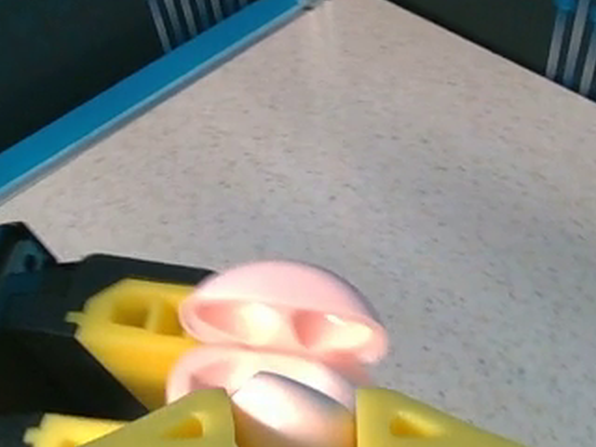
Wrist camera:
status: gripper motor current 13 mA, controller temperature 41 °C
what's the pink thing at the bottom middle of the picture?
an open pink case
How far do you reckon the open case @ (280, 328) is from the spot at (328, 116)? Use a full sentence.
The distance of the open case @ (280, 328) from the spot at (328, 116) is about 54.6 cm.
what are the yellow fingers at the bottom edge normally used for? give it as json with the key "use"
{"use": "gripping objects"}
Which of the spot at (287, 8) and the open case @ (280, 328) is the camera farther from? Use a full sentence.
Between the spot at (287, 8) and the open case @ (280, 328), the object deeper in the scene is the spot at (287, 8).
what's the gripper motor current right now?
the gripper motor current is 13 mA.
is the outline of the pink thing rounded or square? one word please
rounded
